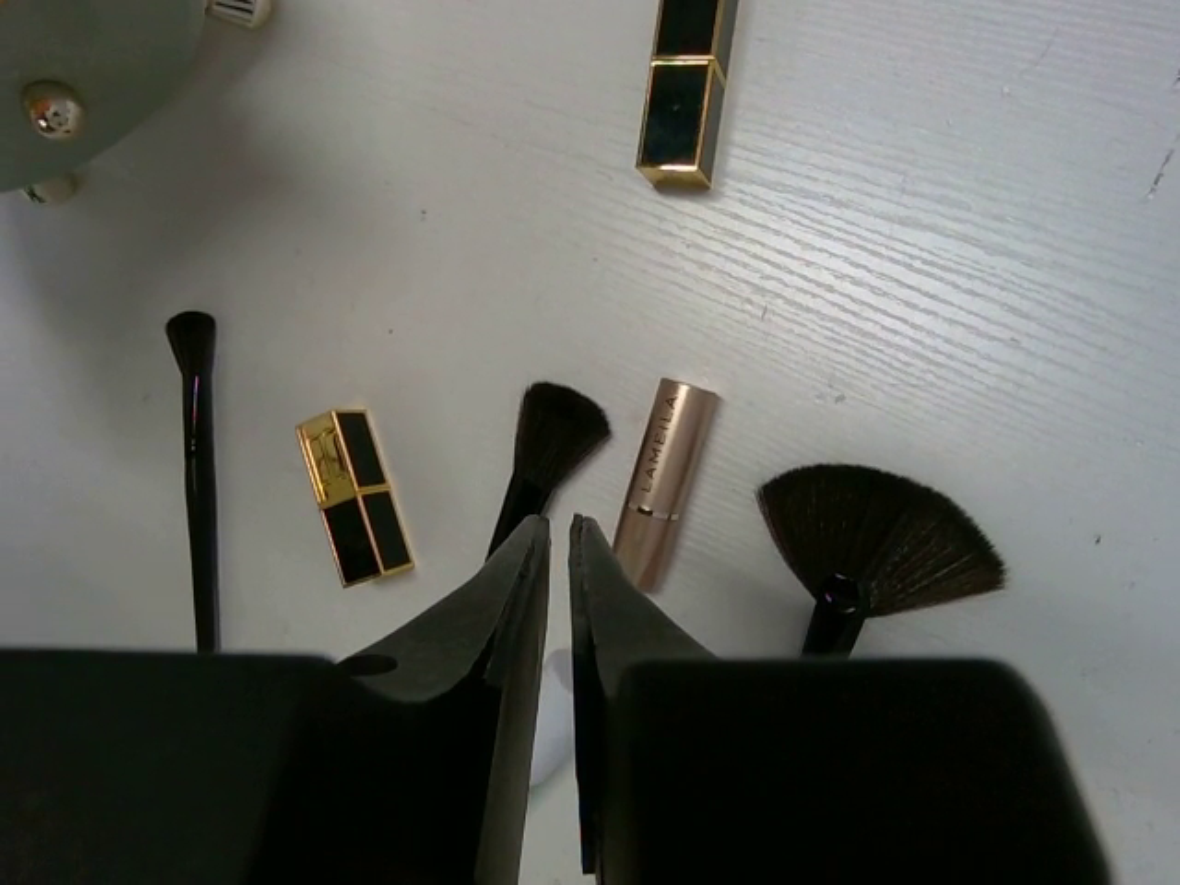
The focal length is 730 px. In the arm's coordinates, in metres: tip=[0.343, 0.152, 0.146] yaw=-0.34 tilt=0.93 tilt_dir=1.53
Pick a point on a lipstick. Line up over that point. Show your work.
Lipstick: at (677, 424)
Where the gripper would land: (700, 493)
Offset right in the picture ≈ -0.004 m
Offset up in the picture ≈ 0.026 m
Picture right, in the arm's axes = (cos(yaw), sin(yaw)) = (cos(-0.34), sin(-0.34)) = (0.943, -0.333)
Picture up, in the arm's axes = (-sin(yaw), cos(yaw)) = (0.333, 0.943)
Move = offset right · picture right + offset up · picture up = -0.004 · (0.943, -0.333) + 0.026 · (0.333, 0.943) = (0.005, 0.026) m
New position = tip + move = (0.343, 0.152) + (0.005, 0.026) = (0.348, 0.178) m
Length of the move = √(0.005² + 0.026²) = 0.026 m
Lined up already (within 0.02 m)? 0.026 ≥ 0.02, so no
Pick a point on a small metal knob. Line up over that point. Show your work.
Small metal knob: at (56, 109)
Where the gripper would land: (700, 493)
Offset right in the picture ≈ -0.259 m
Offset up in the picture ≈ 0.156 m
Picture right, in the arm's axes = (cos(yaw), sin(yaw)) = (cos(-0.34), sin(-0.34)) = (0.943, -0.333)
Picture up, in the arm's axes = (-sin(yaw), cos(yaw)) = (0.333, 0.943)
Move = offset right · picture right + offset up · picture up = -0.259 · (0.943, -0.333) + 0.156 · (0.333, 0.943) = (-0.192, 0.233) m
New position = tip + move = (0.343, 0.152) + (-0.192, 0.233) = (0.151, 0.385) m
Length of the move = √((-0.192)² + 0.233²) = 0.302 m
Lined up already (within 0.02 m)? 0.302 ≥ 0.02, so no
